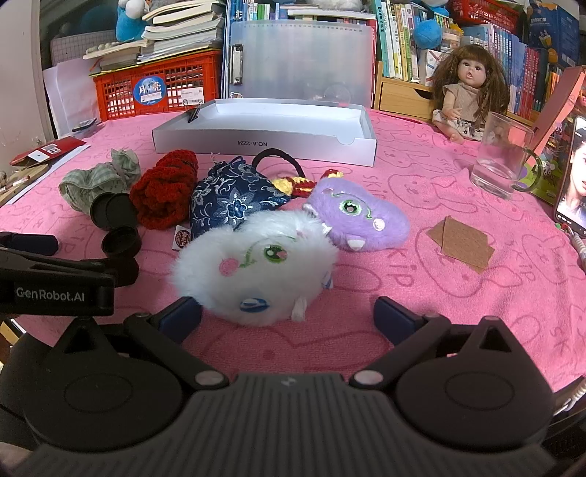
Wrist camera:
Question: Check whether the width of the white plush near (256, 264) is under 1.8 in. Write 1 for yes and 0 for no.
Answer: 0

